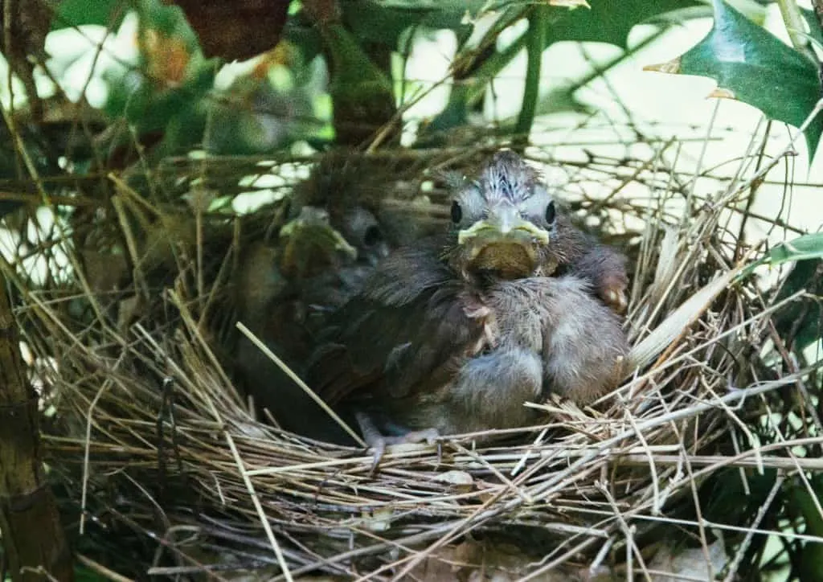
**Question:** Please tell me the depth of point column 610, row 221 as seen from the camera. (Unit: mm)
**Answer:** Point column 610, row 221 sits about 264 millimetres away.

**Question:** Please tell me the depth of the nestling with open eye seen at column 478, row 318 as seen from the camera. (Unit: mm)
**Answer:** The nestling with open eye seen at column 478, row 318 sits about 212 millimetres away.

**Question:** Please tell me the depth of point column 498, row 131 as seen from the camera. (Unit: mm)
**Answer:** Point column 498, row 131 sits about 267 millimetres away.

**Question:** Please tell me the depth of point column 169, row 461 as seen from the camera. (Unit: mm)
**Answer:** Point column 169, row 461 sits about 207 millimetres away.

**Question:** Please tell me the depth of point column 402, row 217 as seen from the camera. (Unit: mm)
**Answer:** Point column 402, row 217 sits about 268 millimetres away.

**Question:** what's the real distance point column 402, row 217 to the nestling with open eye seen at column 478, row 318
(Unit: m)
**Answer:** That's roughly 0.061 metres.

